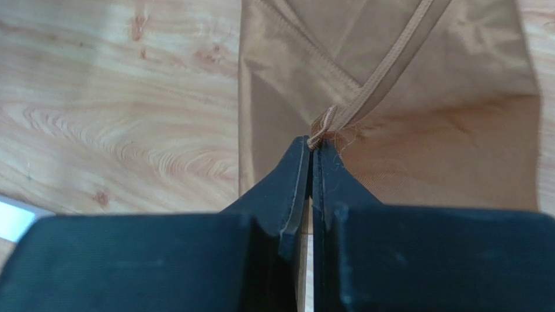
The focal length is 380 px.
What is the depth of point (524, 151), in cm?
27.3
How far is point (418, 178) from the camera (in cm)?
28.9
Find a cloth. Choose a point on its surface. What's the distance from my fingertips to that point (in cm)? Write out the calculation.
Where the fingertips would meet: at (308, 148), depth ≈ 14.9 cm
Cloth: at (386, 66), depth ≈ 30.7 cm
Ahead = object depth - fingertip depth = 30.7 - 14.9 = 15.8 cm
Right of the fingertips ≈ 6.3 cm
Down from the fingertips ≈ -4.9 cm
Straight-line distance = sqrt(ahead^2 + right^2 + down^2) = sqrt(15.8^2 + 6.3^2 + (-4.9)^2) = 17.7 cm
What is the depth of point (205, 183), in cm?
32.9
